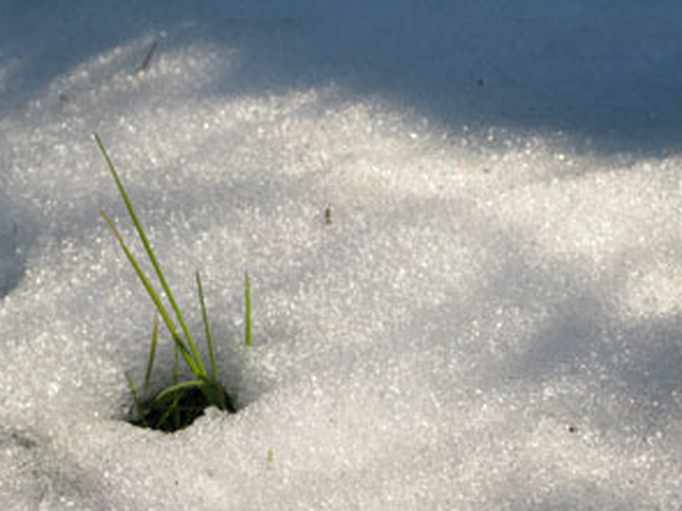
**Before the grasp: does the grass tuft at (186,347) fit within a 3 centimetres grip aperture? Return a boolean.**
False

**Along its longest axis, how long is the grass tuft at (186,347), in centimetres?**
About 12 centimetres.

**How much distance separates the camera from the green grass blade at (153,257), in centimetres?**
About 61 centimetres.

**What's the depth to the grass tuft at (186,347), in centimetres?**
About 63 centimetres.

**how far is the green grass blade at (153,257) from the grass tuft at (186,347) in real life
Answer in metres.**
About 0.04 metres.

